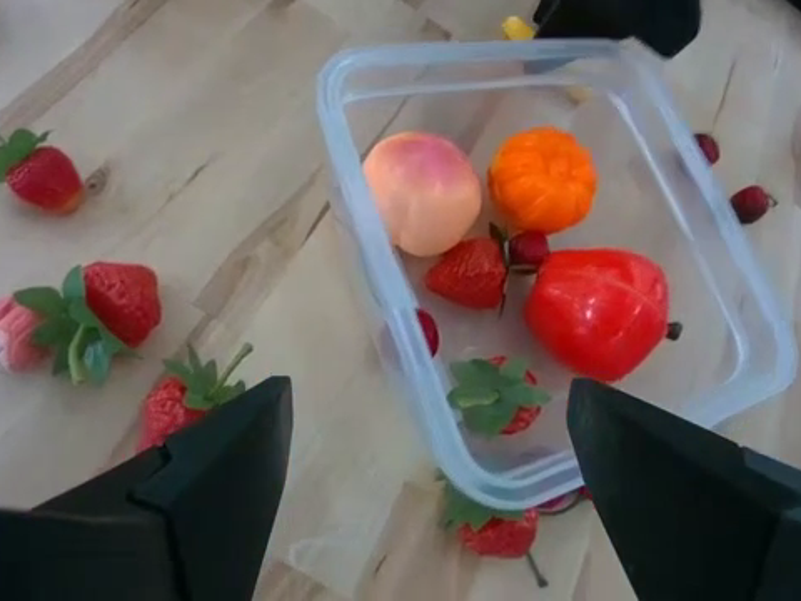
To make space for a caption beside the large red fruit seen at [596, 309], away from the strawberry seen at [32, 166], should the image be padded on the right or left edge?
right

Which answer, left or right, is the mistaken side of the gripper where the strawberry seen at [32, 166] sits in the camera view?
right

Suppose a toy car drives from the large red fruit seen at [596, 309] straight to the photo's right side. Does it have to cross the middle of the photo?
no

